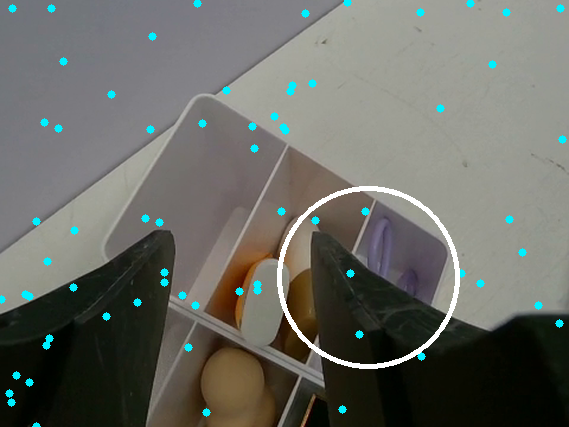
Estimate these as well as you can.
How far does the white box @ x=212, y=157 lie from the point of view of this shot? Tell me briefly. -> Depth: 257 millimetres.
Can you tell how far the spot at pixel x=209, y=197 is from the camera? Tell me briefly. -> Estimated at 278 millimetres.
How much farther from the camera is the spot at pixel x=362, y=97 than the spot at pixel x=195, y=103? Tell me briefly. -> Estimated 153 millimetres.
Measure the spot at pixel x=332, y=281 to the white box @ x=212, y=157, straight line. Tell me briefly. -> 168 millimetres
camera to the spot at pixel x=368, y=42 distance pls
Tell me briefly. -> It's 396 millimetres away.
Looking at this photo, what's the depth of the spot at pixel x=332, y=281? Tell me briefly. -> It's about 104 millimetres away.
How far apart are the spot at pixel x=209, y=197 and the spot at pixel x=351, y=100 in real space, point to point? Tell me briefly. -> Best guess: 162 millimetres.
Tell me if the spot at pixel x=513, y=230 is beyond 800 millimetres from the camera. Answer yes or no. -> no
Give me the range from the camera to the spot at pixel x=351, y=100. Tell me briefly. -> Depth: 376 millimetres.
